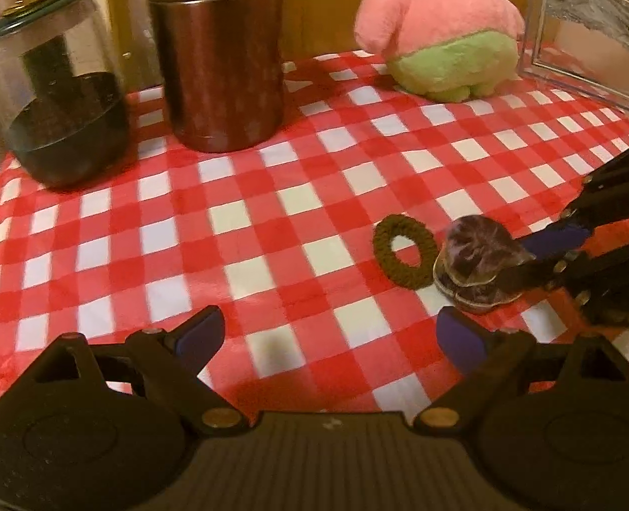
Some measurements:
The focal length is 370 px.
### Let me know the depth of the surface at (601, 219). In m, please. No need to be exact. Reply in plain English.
The camera sees the surface at (601, 219) at a depth of 0.16m.

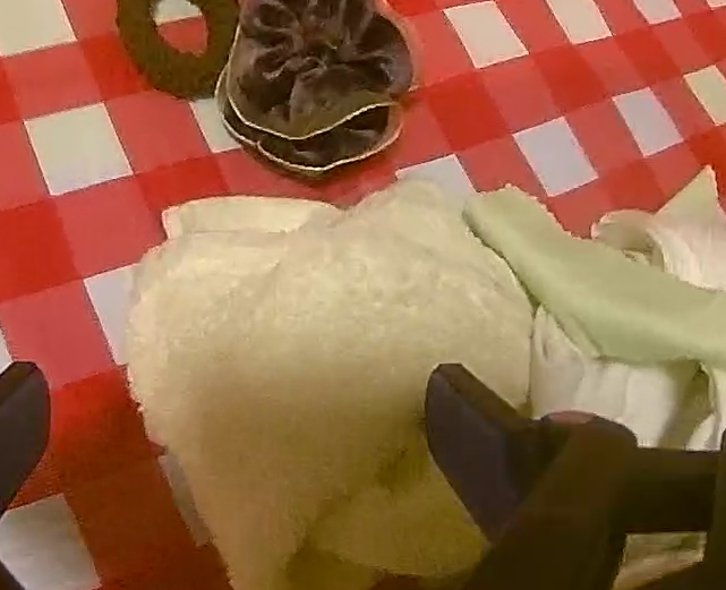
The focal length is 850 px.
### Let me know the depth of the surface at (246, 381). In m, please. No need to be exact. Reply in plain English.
The camera sees the surface at (246, 381) at a depth of 0.18m.

